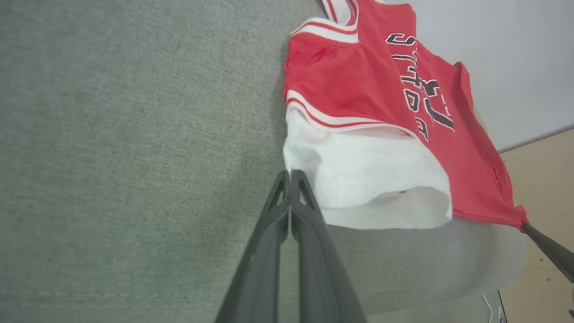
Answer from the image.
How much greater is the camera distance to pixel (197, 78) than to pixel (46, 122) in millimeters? by 42 mm
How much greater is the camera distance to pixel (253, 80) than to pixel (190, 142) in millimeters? by 32 mm
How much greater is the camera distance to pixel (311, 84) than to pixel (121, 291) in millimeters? by 72 mm
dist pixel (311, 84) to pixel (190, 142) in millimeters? 101 mm or so.
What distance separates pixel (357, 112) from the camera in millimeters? 186 mm, roughly.
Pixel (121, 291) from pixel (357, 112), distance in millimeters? About 194 mm.
